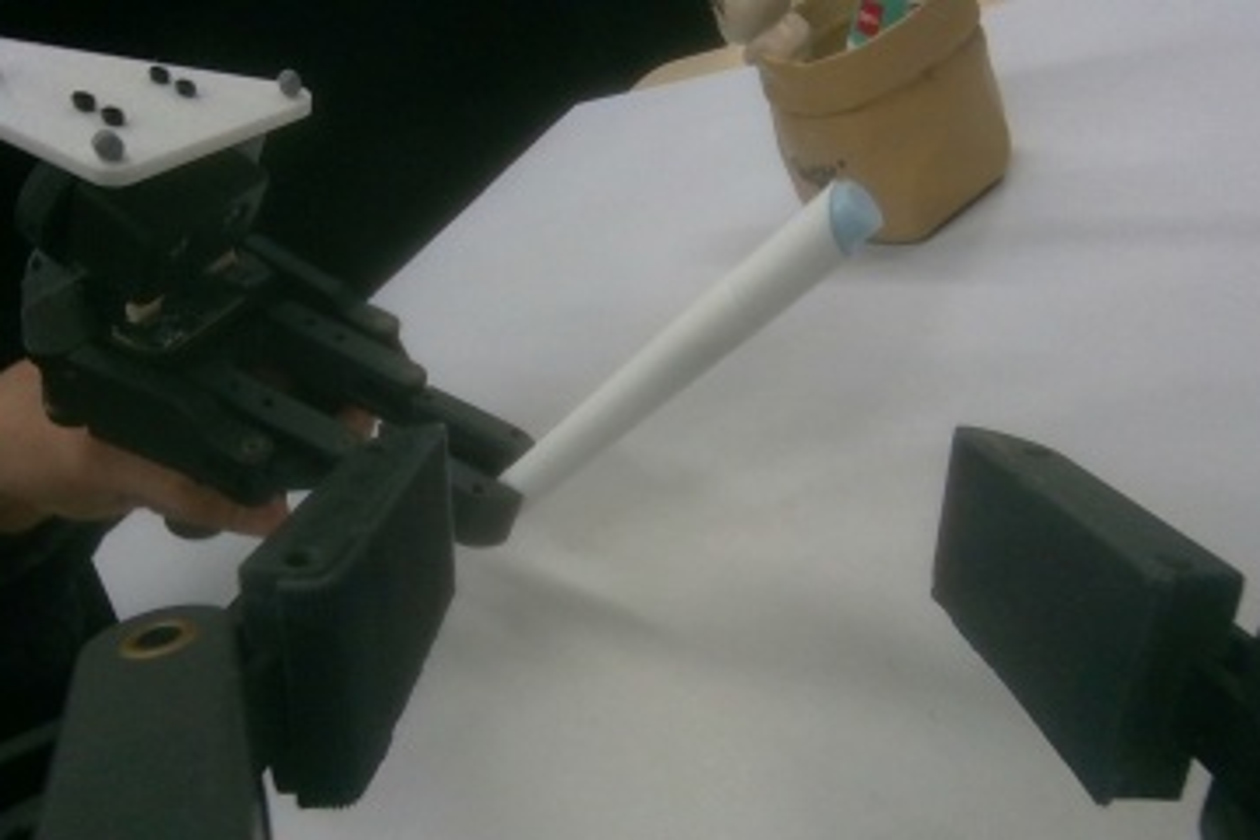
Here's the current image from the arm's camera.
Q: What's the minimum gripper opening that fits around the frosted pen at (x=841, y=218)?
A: 12 mm
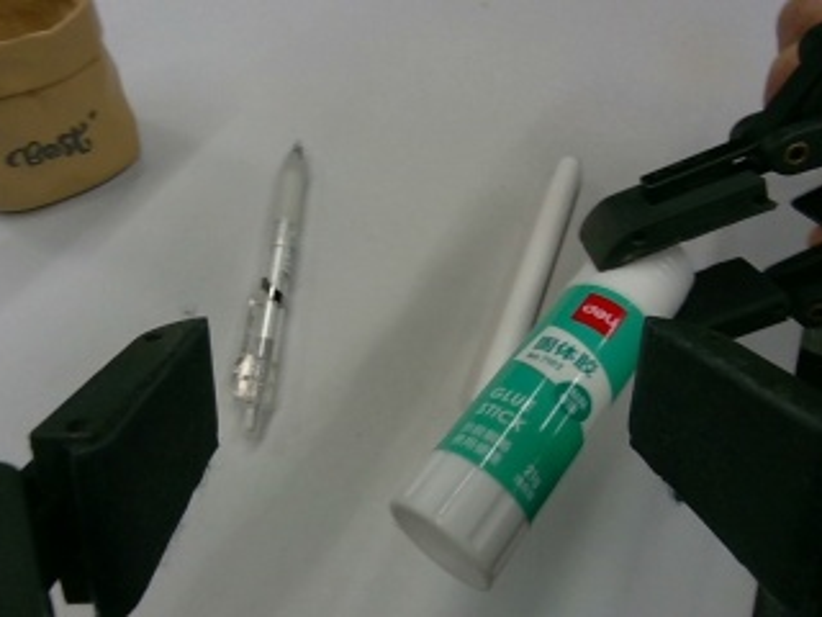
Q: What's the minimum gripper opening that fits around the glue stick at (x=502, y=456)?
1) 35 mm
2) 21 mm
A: 2
